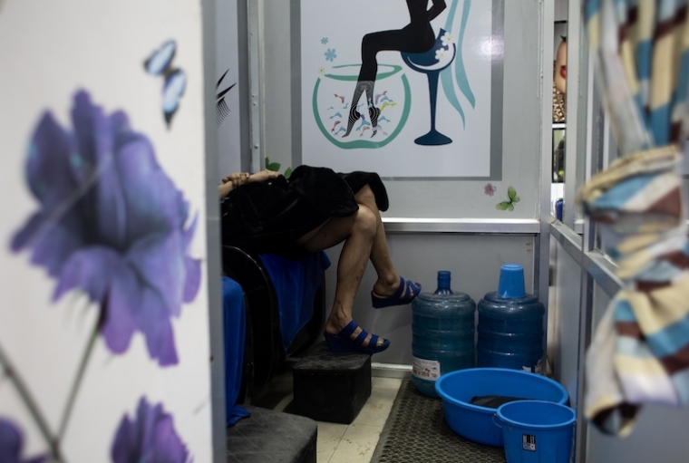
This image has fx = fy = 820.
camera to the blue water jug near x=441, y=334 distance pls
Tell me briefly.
Its depth is about 10.6 ft.

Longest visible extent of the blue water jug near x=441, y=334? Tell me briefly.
1.6 ft, roughly.

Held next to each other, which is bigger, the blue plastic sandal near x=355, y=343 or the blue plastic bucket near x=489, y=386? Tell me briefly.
The blue plastic bucket is the larger one.

